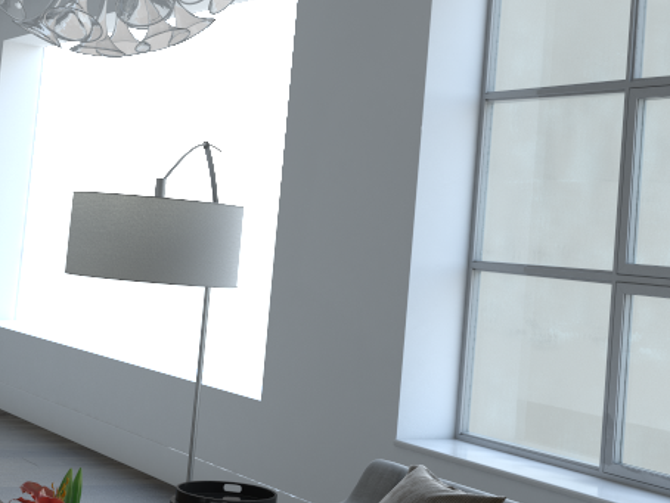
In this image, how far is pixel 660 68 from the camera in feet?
52.9

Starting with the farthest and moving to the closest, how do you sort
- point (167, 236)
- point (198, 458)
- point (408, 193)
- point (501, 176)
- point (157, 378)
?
point (501, 176) → point (157, 378) → point (198, 458) → point (408, 193) → point (167, 236)

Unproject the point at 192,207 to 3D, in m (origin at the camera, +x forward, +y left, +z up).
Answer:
(3.10, 0.34, 0.11)

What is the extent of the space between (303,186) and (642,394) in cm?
1005

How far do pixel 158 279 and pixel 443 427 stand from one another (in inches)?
122

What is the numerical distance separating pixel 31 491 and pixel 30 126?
8.87 meters

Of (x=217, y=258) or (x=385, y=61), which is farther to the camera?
(x=385, y=61)

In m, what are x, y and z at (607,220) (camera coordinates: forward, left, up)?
(15.41, -3.18, 0.37)

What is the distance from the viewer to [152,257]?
3072mm

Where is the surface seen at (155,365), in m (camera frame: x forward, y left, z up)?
(8.14, 1.11, -0.70)

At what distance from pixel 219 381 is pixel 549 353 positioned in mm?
7899

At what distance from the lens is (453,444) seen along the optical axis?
5.80 m

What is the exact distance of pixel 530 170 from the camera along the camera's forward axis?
14786 mm

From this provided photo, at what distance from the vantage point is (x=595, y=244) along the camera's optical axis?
15.4 meters

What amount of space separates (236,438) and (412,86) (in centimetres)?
220

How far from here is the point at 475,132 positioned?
19.6 feet

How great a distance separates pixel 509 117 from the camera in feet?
48.0

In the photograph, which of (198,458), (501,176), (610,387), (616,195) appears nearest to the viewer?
(610,387)

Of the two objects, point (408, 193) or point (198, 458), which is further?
point (198, 458)

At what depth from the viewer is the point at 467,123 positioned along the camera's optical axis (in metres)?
5.95

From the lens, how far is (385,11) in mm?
6102

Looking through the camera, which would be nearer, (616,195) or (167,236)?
(167,236)

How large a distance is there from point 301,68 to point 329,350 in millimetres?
1472
